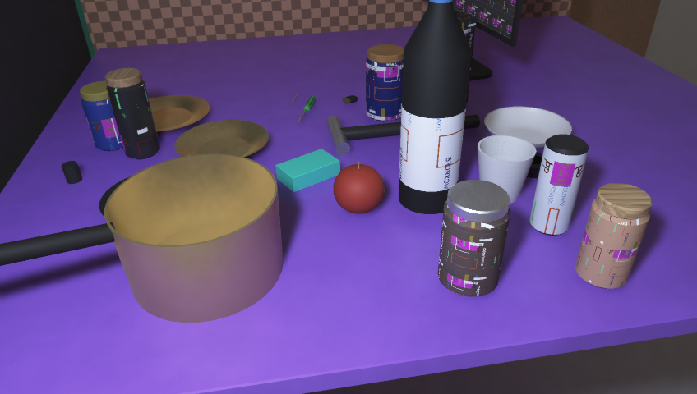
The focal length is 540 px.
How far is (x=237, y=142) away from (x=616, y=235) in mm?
650

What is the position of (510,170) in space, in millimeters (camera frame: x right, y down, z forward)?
(230, -38, 772)

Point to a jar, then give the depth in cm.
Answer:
(384, 82), 101.0 cm

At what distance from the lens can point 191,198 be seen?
755mm

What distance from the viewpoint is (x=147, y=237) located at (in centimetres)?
72.7

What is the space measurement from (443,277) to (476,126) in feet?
1.47

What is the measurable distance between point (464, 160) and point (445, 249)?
32.9cm

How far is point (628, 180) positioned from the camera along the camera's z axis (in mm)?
865

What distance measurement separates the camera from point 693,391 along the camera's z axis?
1.46 m

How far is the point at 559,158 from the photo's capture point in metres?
0.68

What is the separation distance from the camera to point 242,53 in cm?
141.8

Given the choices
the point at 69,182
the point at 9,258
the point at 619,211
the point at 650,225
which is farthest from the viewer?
the point at 69,182

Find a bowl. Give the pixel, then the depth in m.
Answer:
(527, 124), 1.022 m

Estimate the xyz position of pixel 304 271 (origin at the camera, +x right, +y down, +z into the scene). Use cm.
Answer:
(-5.7, 9.6, 69.9)

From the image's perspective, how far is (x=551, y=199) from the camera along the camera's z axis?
0.72m

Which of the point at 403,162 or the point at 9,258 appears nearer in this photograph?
the point at 9,258

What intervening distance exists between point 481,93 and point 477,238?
2.126 feet

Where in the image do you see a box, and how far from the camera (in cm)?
(307, 170), 85.9 cm

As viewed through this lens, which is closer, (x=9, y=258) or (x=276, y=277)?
(x=9, y=258)

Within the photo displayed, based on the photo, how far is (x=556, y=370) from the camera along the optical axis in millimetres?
1526

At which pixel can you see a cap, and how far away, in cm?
(71, 171), 88.0 cm
